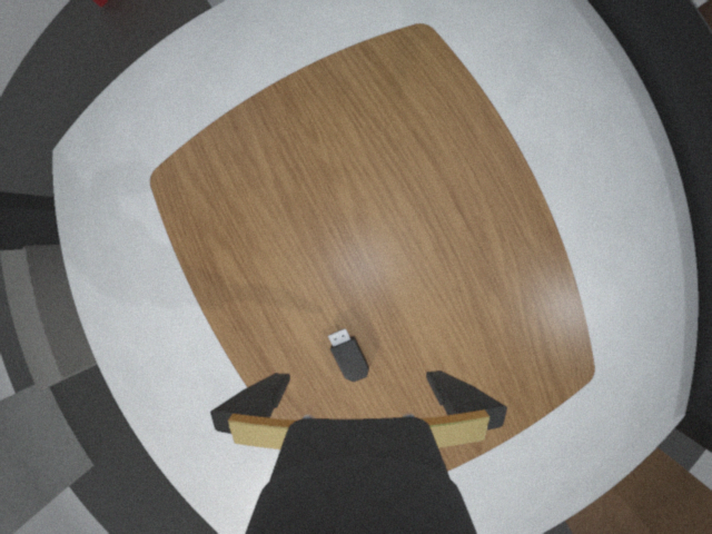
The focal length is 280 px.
Estimate, in the real 3D scene, the distance from the plug near (348, 356) to the spot at (122, 447). Reply in plain English.
Answer: Straight-line distance, the plug near (348, 356) to the spot at (122, 447): 220.6 centimetres.
What distance is the plug near (348, 356) from the camera at? Use a full sentence.
Answer: The plug near (348, 356) lies at roughly 20.2 centimetres from the camera.
How far does the spot at (484, 371) lie from the point of view of this shot? Use a full sentence.
Answer: In this image, the depth of the spot at (484, 371) is roughly 20.9 centimetres.
nearer the camera? the spot at (122, 447) or the spot at (247, 129)
Use a full sentence.
Answer: Out of the spot at (122, 447) and the spot at (247, 129), closest to the camera is the spot at (247, 129).
Find the depth of the spot at (146, 160). Use a full sentence.
Answer: In camera coordinates, the spot at (146, 160) has a depth of 20.8 centimetres.
